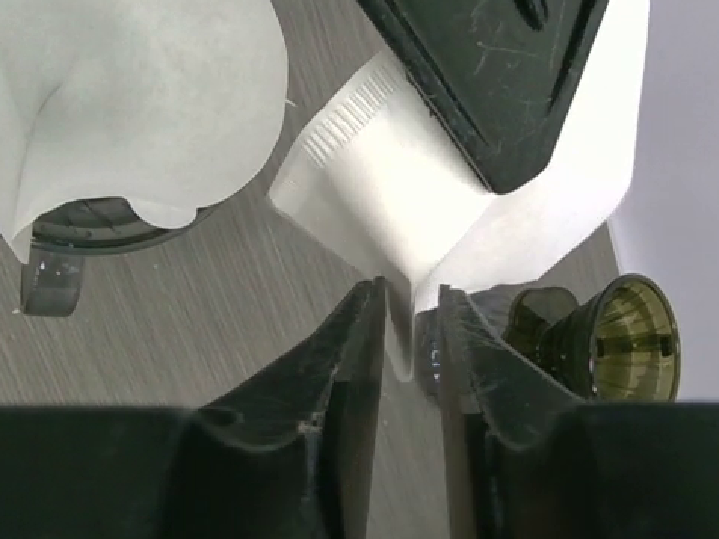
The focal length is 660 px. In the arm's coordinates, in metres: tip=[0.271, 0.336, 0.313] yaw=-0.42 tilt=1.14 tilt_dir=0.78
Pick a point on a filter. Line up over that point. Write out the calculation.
Filter: at (410, 187)
Going straight down, the gripper lands at: (405, 293)
Error right in the picture: about -0.013 m
Error up in the picture: about 0.021 m
Picture right, in the arm's axes = (cos(yaw), sin(yaw)) = (cos(-0.42), sin(-0.42)) = (0.913, -0.408)
Picture up, in the arm's axes = (-sin(yaw), cos(yaw)) = (0.408, 0.913)
Move = error right * picture right + error up * picture up = -0.013 * (0.913, -0.408) + 0.021 * (0.408, 0.913) = (-0.003, 0.024) m
New position = tip + move = (0.271, 0.336) + (-0.003, 0.024) = (0.268, 0.360) m
Length of the move = sqrt((-0.003)^2 + 0.024^2) = 0.024 m
Lined up already (within 0.02 m)? 0.024 >= 0.02, so no
